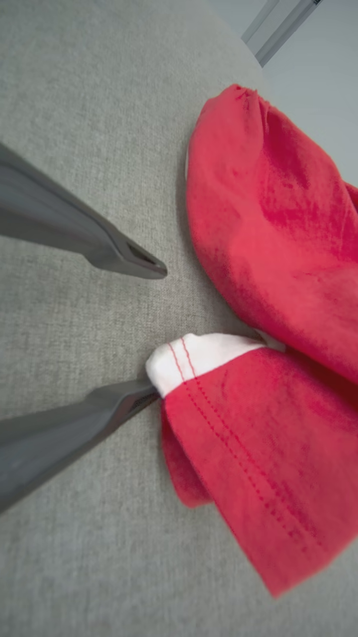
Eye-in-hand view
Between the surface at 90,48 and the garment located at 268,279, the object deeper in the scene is the surface at 90,48.
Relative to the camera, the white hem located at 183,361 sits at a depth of 9.4 centimetres.
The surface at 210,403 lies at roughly 8.9 centimetres from the camera.
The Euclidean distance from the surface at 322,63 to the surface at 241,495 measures 110.1 centimetres.
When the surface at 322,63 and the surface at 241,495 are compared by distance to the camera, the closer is the surface at 241,495.
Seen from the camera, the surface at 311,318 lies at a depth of 10.2 centimetres.
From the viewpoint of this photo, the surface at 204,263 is 12.4 centimetres away.
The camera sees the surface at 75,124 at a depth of 11.6 centimetres.
